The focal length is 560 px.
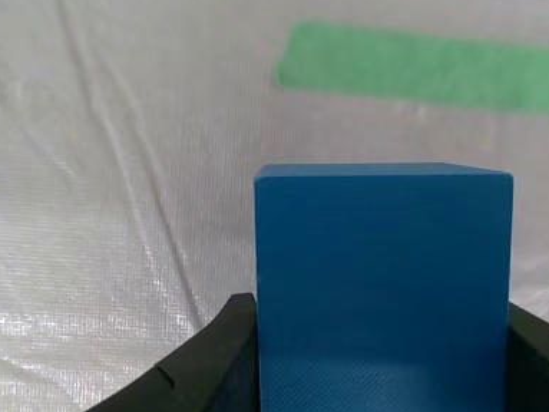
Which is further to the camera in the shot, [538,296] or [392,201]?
[538,296]

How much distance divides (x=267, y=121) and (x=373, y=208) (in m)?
0.076

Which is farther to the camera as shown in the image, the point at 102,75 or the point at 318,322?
the point at 102,75

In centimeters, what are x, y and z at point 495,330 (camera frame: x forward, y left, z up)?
(8.6, -3.5, -2.0)

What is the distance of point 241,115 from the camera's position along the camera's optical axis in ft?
0.508

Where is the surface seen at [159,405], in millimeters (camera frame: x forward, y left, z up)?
(63, 13, -22)

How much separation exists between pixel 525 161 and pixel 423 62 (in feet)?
0.134

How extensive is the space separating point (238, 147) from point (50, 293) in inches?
2.55

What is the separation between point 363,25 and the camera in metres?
0.154

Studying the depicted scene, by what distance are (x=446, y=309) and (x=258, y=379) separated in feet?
0.103

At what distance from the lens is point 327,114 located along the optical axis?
0.155 meters

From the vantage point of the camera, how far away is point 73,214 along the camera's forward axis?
155mm

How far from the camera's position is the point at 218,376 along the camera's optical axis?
71mm

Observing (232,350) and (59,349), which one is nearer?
(232,350)

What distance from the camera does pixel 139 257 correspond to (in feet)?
0.512

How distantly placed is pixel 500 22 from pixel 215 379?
5.24 inches

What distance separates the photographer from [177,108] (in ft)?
0.507

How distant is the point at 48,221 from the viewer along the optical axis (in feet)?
0.509

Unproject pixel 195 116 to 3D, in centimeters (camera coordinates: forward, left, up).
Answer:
(15.5, 2.1, 2.4)

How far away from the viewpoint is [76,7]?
15.3 cm
